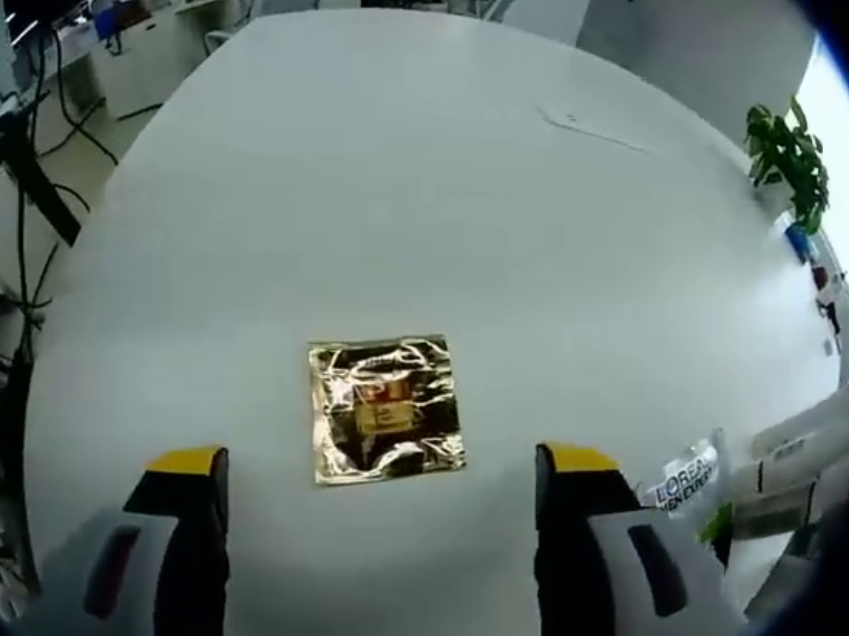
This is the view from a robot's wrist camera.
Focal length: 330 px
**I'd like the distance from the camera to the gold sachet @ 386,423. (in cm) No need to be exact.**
The estimated depth of the gold sachet @ 386,423 from the camera is 14 cm.

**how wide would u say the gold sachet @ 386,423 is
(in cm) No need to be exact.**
The width across the gold sachet @ 386,423 works out to 6 cm.

